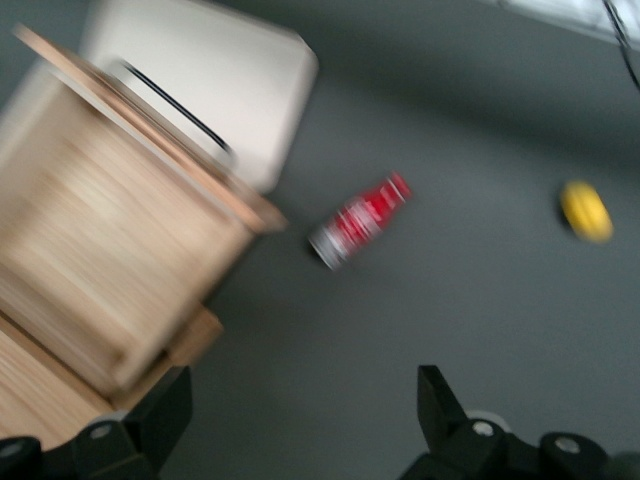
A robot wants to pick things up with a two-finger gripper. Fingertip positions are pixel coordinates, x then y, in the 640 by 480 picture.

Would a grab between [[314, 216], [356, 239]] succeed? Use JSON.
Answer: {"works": false, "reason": "finger_hits_object"}

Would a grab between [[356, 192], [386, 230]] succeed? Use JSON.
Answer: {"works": true}

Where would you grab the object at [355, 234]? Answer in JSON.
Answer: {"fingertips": [[344, 201], [377, 236]]}

